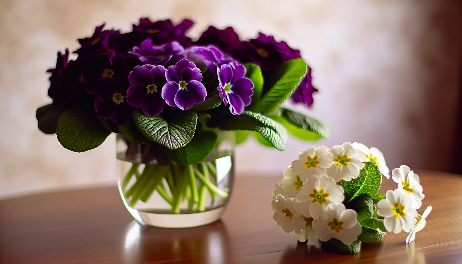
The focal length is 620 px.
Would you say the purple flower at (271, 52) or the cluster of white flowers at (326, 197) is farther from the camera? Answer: The purple flower
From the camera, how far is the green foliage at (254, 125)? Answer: 48.1 cm
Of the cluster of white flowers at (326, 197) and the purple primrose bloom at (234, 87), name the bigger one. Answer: The cluster of white flowers
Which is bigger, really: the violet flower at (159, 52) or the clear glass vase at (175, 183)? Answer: The clear glass vase
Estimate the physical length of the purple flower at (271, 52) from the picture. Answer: 4.3 cm
